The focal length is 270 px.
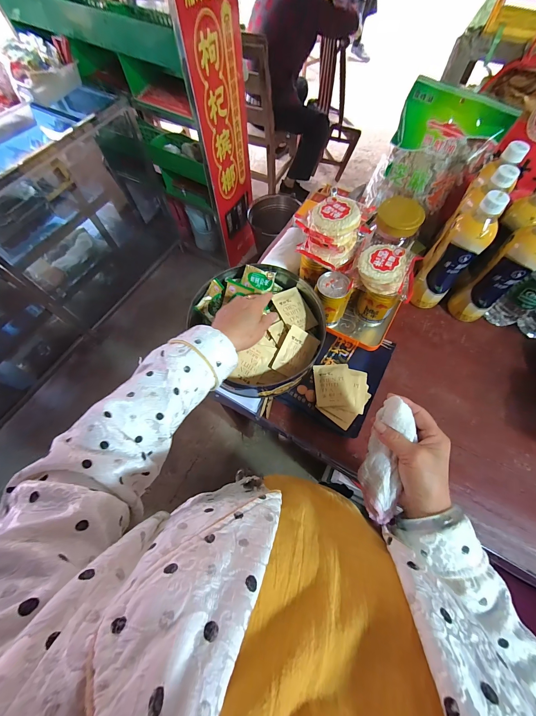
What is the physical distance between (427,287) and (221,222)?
104.4cm

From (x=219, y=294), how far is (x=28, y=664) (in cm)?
42.3

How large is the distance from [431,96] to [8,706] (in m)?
0.76

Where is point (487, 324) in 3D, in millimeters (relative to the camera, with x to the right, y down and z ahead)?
(411, -63, 504)

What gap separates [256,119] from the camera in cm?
130.0

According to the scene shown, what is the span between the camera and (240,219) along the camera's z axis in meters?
1.32

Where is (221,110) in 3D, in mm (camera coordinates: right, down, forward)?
(-163, -855, 940)

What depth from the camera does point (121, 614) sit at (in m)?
0.13

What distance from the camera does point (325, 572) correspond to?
0.613ft

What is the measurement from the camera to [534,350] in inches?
18.06

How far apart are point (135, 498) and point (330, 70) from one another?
1.89 meters

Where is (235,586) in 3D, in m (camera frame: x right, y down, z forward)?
(-0.019, 0.130, 0.152)

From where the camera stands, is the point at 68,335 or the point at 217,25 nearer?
the point at 217,25

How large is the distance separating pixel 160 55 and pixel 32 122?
51.5cm

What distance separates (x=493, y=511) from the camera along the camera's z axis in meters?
0.37

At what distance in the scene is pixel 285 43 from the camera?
3.909ft

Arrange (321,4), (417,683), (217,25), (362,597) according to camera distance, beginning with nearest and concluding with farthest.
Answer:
(417,683)
(362,597)
(217,25)
(321,4)

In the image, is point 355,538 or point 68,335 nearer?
point 355,538

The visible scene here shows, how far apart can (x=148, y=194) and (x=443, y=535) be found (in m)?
1.76

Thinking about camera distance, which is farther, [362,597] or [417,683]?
[362,597]

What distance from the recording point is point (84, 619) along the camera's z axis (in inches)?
5.26

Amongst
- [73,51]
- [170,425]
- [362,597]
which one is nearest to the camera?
[362,597]

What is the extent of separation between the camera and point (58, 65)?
90.4cm
